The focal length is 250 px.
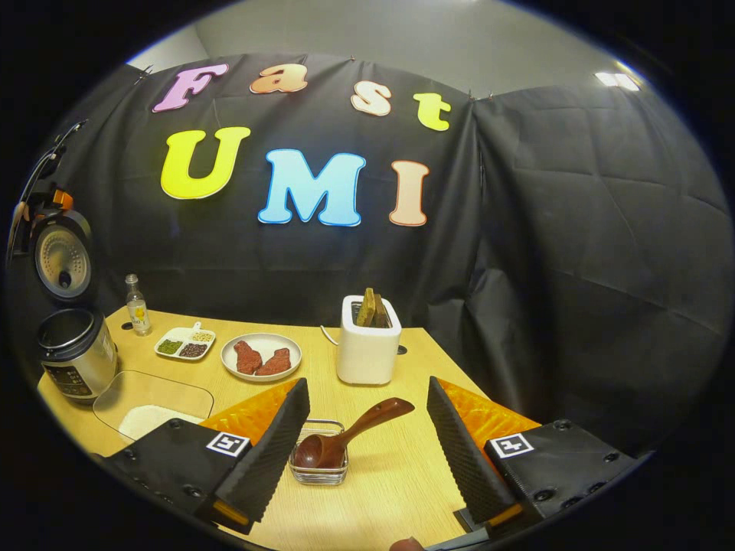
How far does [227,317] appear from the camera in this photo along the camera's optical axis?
804 millimetres

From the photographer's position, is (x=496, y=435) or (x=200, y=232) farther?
(x=200, y=232)

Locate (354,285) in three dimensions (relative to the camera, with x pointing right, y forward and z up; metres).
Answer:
(-0.048, 0.938, -0.045)

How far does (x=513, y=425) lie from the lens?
0.072 metres

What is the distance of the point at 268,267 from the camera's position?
819 mm

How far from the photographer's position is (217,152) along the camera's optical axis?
0.641 metres

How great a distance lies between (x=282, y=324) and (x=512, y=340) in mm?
842

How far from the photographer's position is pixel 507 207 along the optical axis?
82.1cm

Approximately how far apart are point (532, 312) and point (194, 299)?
1193 millimetres

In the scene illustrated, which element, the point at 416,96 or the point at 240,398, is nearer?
the point at 240,398

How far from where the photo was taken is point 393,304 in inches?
39.52

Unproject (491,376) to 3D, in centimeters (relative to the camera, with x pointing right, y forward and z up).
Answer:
(43.0, 71.1, -40.0)

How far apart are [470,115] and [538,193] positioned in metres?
0.674

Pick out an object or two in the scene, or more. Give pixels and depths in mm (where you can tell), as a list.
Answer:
- toaster [367, 344]: 467 mm
- wooden spoon [347, 438]
- wire chopstick holder [322, 477]
- rice cooker [75, 352]

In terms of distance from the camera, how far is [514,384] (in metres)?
0.646

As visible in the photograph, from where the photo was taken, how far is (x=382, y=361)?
481 millimetres

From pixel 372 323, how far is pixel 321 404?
220 millimetres

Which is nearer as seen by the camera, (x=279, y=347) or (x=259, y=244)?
(x=279, y=347)
